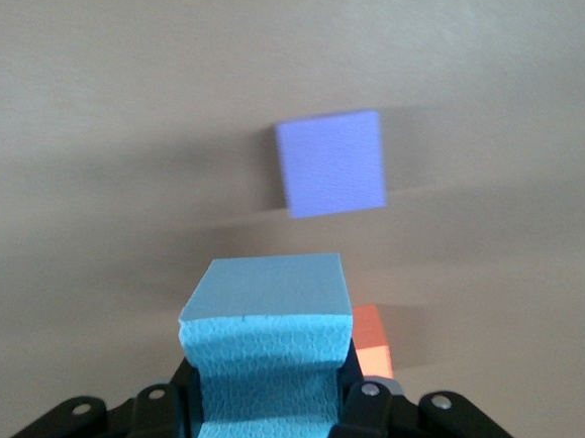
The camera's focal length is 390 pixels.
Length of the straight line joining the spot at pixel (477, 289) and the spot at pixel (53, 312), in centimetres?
37.1 cm or so.
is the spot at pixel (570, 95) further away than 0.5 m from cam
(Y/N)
N
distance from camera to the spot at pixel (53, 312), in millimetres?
The camera is 348 mm from the spot at pixel (53, 312).
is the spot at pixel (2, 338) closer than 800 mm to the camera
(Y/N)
Y
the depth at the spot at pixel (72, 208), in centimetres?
31.6 cm or so.
